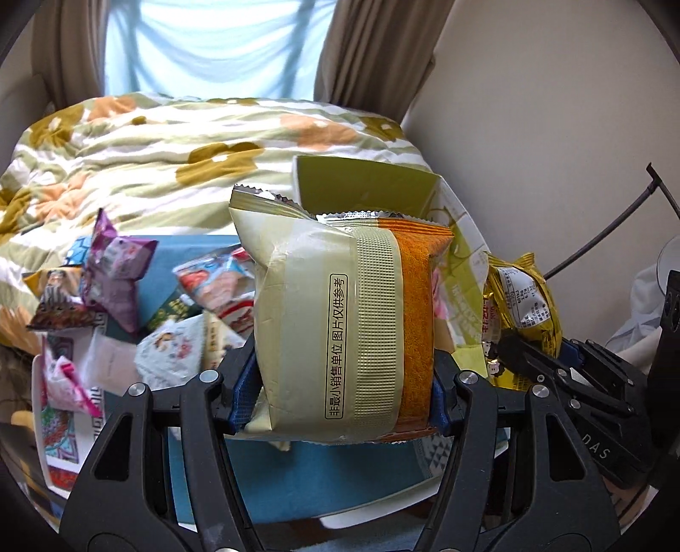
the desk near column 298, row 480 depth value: 21.2 centimeters
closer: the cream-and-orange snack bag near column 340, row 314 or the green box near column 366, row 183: the cream-and-orange snack bag
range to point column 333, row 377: 7.2 centimeters
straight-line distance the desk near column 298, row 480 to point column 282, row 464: 2.6 centimeters
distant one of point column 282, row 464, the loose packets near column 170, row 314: the loose packets near column 170, row 314
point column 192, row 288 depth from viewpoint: 25.5 centimeters
